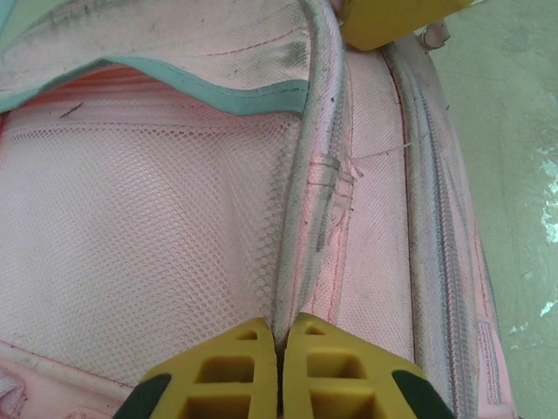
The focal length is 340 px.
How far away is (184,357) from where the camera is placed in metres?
0.070

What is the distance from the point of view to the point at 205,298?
0.104 meters

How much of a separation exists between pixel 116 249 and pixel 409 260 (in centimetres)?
9.9

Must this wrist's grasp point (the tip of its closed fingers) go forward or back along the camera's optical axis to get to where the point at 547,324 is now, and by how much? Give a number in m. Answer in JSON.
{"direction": "forward", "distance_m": 0.075}

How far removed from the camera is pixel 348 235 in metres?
0.109

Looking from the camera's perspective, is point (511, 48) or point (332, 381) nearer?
point (332, 381)

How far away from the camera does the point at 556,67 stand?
21.9 centimetres

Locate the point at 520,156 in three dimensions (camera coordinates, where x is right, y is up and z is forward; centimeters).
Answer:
(14.8, 3.2, 20.5)

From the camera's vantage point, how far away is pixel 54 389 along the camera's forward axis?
0.112 m

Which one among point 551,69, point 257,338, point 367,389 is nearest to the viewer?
point 367,389

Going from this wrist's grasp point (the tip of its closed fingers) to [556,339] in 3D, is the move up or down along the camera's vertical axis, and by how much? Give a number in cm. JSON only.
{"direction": "down", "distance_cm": 2.8}

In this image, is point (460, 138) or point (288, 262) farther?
point (460, 138)

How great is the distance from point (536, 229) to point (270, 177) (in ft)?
0.572

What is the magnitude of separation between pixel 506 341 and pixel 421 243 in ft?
0.332

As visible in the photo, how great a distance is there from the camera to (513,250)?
0.613ft

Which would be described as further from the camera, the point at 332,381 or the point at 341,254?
the point at 341,254

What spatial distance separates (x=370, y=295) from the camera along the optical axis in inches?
4.30

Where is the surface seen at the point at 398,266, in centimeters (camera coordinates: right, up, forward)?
(4.1, -1.9, 11.4)

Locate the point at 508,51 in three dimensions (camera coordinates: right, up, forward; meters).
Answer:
(0.161, 0.109, 0.234)

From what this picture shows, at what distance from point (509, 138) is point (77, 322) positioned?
248mm

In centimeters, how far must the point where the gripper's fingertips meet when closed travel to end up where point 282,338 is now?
1.6

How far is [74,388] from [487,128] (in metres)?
0.254

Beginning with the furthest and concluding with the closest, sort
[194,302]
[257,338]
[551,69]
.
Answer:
[551,69] → [194,302] → [257,338]

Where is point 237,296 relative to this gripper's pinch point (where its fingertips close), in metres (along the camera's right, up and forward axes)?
(-0.013, 0.010, 0.005)

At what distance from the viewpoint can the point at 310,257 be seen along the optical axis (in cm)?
8.5

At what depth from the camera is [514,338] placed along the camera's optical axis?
169 mm
